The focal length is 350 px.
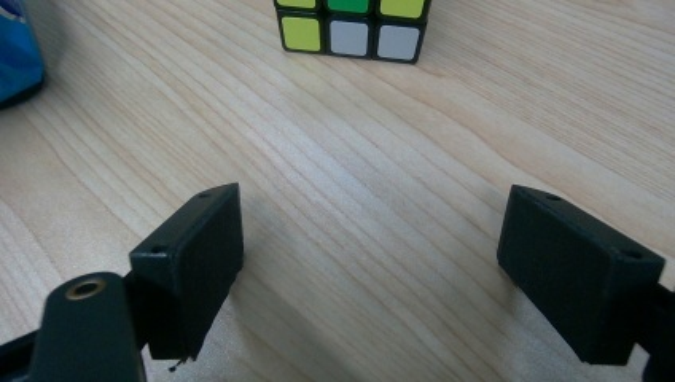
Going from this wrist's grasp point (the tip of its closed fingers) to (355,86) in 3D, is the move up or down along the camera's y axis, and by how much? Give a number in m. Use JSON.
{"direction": "up", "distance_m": 0.047}

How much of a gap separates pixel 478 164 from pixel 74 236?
13.1cm

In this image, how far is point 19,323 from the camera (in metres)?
0.093

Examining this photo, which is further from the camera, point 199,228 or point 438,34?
point 438,34

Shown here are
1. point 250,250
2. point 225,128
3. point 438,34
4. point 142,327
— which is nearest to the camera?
point 142,327

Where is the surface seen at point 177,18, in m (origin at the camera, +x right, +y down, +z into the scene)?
(-0.072, -0.077, 0.154)

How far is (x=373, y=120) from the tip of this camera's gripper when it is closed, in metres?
0.035

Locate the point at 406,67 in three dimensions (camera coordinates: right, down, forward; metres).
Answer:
(0.028, -0.049, 0.139)

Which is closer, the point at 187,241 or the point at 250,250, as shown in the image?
the point at 187,241

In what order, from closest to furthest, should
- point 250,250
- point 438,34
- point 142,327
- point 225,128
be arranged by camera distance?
point 142,327 < point 250,250 < point 225,128 < point 438,34

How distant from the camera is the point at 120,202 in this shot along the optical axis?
11.0 cm

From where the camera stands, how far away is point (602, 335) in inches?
2.49

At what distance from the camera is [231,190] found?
0.266 ft

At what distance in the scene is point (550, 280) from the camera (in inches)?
2.93

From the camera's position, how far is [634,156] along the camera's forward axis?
0.118m

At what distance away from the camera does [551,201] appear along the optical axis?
80mm

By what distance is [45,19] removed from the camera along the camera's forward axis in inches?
6.06

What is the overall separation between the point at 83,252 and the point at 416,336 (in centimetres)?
9.9

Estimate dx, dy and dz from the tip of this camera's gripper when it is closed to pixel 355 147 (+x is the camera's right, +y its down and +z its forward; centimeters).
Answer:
(-0.2, -2.2, 0.8)

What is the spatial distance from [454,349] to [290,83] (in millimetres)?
106

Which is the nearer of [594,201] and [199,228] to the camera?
[199,228]

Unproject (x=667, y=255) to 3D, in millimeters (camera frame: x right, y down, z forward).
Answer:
(97, 19, 101)

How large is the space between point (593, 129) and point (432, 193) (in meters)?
0.066

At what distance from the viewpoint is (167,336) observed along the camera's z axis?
6.1 cm

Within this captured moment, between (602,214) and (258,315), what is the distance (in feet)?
0.357

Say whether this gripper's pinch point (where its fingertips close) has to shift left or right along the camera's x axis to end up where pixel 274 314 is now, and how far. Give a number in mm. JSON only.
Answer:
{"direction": "left", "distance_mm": 26}
